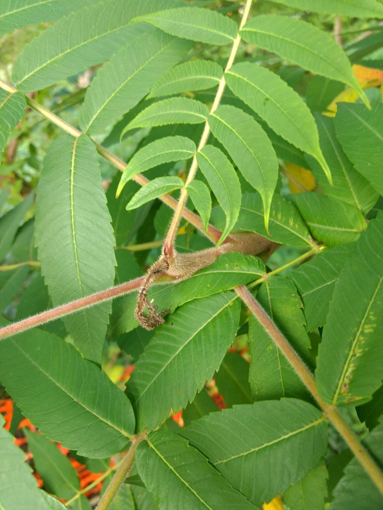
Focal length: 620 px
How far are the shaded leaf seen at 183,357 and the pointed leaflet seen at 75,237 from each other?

7.5 cm.

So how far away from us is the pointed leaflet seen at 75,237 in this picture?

29.3 cm.

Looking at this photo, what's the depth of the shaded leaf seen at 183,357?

28.6 cm.

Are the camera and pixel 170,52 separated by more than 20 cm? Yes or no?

Yes.

